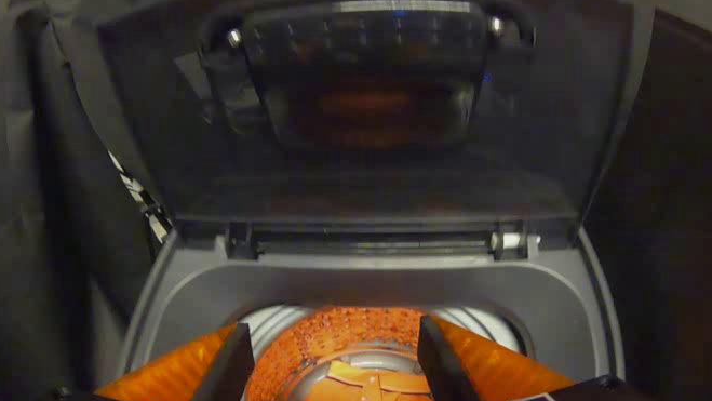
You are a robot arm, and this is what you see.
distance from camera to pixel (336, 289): 299 mm
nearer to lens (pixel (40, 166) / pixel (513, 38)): pixel (513, 38)
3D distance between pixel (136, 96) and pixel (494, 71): 253 mm
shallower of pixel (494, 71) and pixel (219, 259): pixel (494, 71)
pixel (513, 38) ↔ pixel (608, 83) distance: 90 mm
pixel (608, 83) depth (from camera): 185 mm
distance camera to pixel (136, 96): 212 mm
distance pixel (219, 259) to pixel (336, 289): 108 mm
